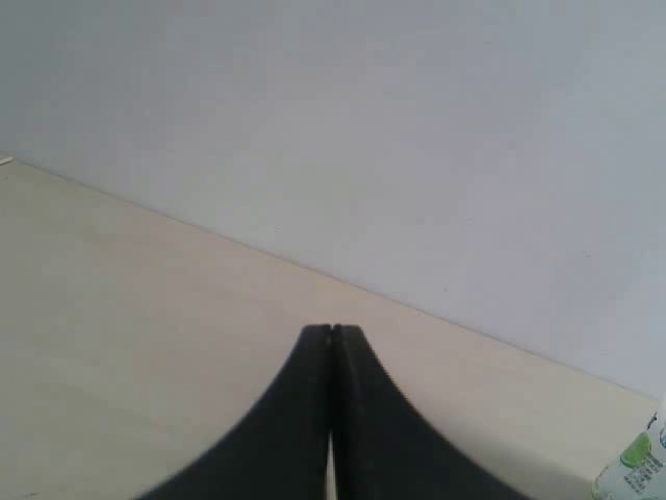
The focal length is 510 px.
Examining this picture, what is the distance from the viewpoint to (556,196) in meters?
0.602

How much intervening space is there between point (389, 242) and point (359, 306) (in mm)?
90

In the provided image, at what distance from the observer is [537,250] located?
2.078ft

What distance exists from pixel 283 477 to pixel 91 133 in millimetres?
644

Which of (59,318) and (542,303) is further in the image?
(542,303)

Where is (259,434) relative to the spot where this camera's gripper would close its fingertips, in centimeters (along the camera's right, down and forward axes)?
(-1.2, -0.2, -4.7)

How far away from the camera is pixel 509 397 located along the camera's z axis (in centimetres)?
58.1

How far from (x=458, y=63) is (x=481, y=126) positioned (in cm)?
7.5

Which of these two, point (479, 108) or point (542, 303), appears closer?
point (479, 108)

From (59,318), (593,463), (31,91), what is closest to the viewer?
(59,318)

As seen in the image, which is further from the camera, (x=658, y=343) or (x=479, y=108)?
(x=658, y=343)

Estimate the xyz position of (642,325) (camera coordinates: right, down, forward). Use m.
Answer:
(0.399, 0.127, 0.663)

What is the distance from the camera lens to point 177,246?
615 millimetres

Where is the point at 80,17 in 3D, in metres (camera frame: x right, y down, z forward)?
(-0.274, -0.229, 0.566)

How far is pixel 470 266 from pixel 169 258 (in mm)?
368

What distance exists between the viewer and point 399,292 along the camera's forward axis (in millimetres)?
677

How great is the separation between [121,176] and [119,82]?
0.116 metres

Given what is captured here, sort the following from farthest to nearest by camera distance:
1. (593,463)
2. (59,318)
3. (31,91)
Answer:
(31,91)
(593,463)
(59,318)

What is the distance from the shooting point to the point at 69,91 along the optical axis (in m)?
0.603

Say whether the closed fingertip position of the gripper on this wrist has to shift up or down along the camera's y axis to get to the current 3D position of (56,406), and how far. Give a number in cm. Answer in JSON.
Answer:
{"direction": "down", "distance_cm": 9.3}

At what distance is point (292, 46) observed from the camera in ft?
1.832

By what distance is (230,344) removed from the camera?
0.492 m

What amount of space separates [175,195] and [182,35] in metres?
0.191

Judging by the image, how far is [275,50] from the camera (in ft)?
1.842

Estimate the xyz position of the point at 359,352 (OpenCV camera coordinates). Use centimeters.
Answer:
(0.6, 2.5, 10.2)

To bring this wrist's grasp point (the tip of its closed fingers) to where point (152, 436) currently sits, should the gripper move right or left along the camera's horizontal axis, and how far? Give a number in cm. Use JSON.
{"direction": "left", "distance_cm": 12.8}

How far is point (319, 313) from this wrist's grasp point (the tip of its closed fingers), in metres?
0.487
